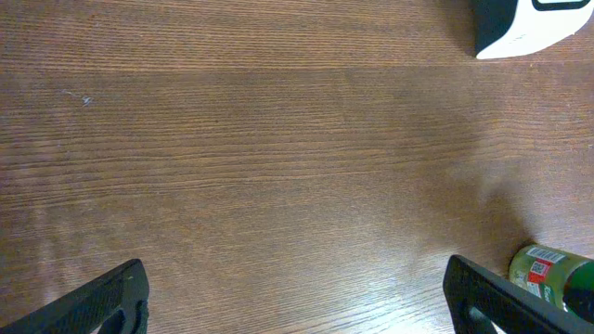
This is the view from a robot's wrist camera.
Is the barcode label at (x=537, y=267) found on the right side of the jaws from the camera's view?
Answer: yes
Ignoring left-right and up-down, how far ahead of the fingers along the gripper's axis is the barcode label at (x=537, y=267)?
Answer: The barcode label at (x=537, y=267) lies ahead of the gripper tips, along the gripper axis, by 6.5 inches.
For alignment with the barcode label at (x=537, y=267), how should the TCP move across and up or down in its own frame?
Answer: Aligning the claw with the barcode label at (x=537, y=267) in the gripper's own frame takes 10.0 inches right and 6.3 inches down.
